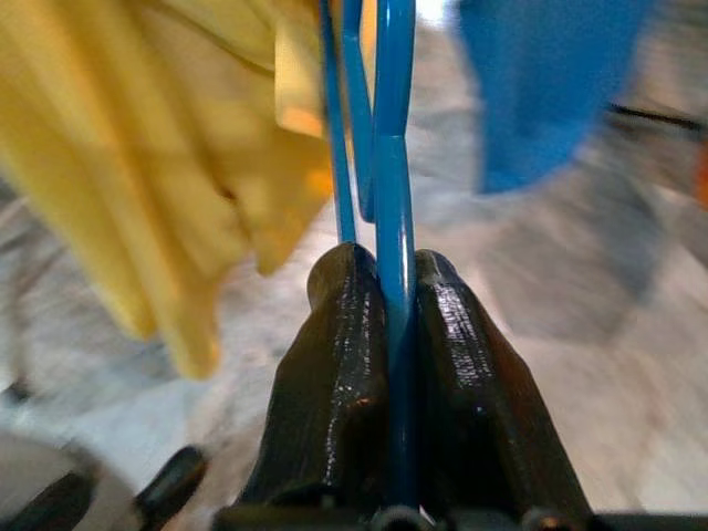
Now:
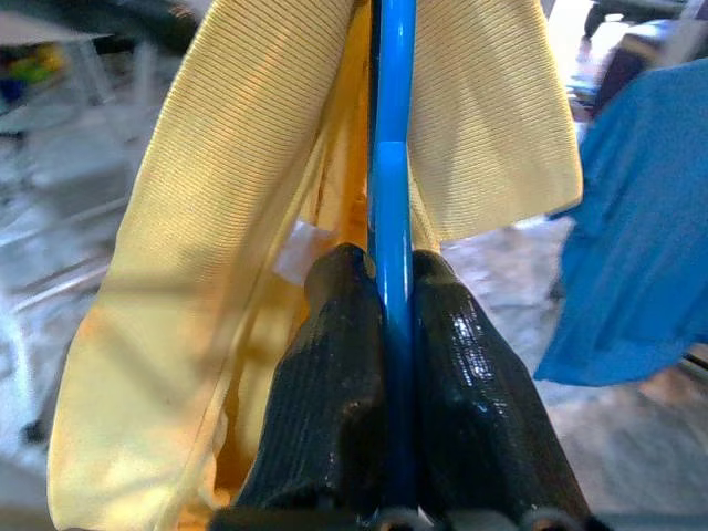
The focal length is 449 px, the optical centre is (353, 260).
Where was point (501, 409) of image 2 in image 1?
on the gripper
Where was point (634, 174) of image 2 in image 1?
out of view
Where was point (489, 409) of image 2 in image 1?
on the gripper
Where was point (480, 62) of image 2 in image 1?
out of view
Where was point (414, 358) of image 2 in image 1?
on the gripper
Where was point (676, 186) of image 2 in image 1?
out of view
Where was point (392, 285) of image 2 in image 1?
moved
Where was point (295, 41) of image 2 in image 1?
out of view
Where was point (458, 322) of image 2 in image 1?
on the gripper
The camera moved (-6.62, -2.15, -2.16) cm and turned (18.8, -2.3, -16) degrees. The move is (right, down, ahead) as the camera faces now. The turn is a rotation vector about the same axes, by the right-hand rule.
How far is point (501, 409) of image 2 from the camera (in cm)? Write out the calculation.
Match in image 1: it moves with the camera, so can't triangulate
Depth ≈ 5.8 cm
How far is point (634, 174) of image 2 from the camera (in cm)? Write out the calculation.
Match in image 1: out of view, so can't triangulate
Depth ≈ 62.1 cm
